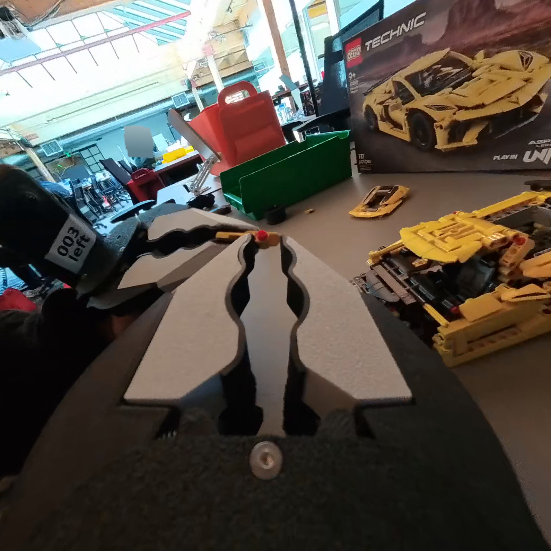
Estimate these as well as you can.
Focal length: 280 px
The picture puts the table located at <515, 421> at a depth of 16.8 centimetres.
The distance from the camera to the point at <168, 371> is 7.0 centimetres.
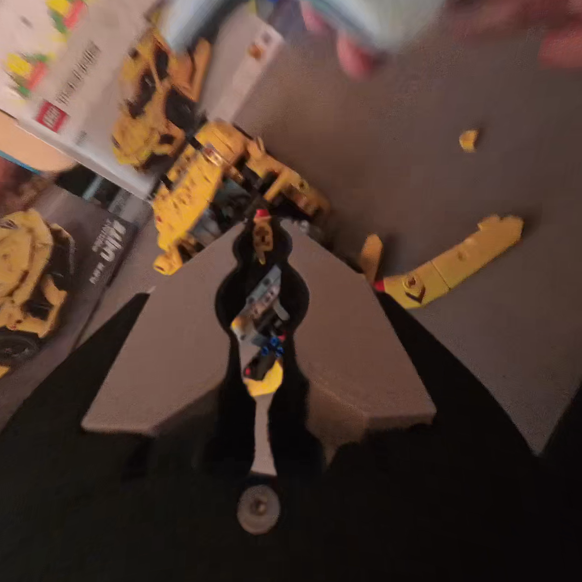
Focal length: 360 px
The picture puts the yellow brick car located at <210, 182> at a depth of 23.1 centimetres.
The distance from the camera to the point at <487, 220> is 15.9 centimetres.
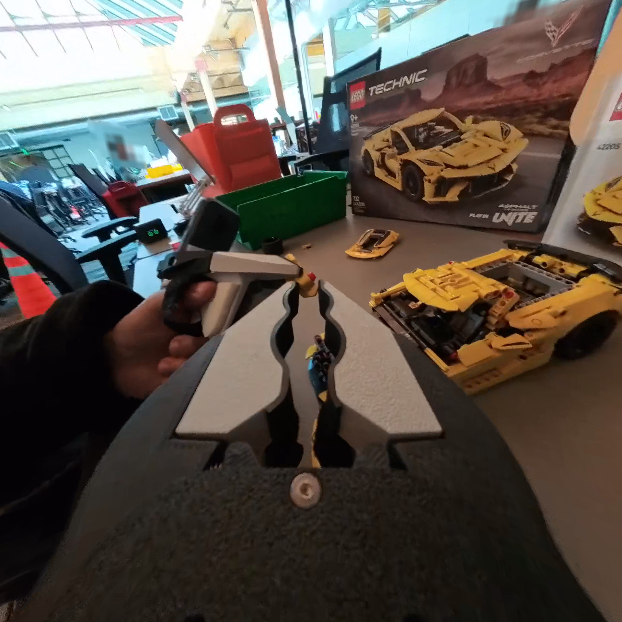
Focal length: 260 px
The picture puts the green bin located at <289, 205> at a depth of 57.4 centimetres.
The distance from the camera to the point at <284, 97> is 468.9 centimetres.
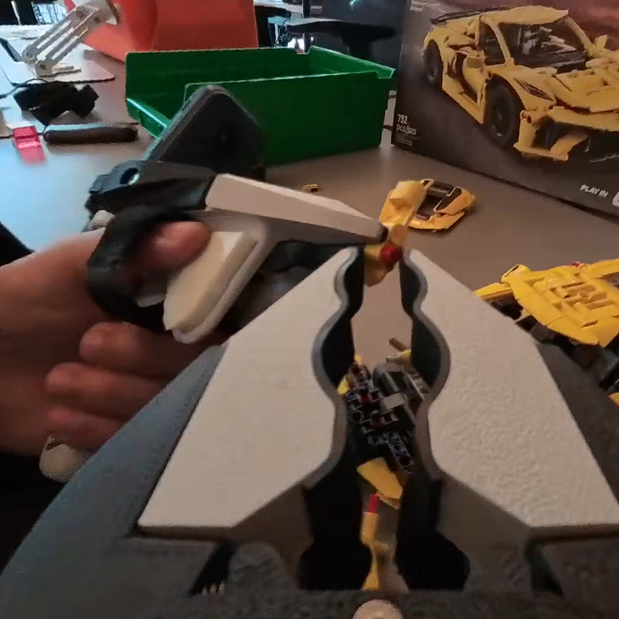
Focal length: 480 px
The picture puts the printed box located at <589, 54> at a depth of 44.0 centimetres.
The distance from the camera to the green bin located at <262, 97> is 55.1 centimetres.
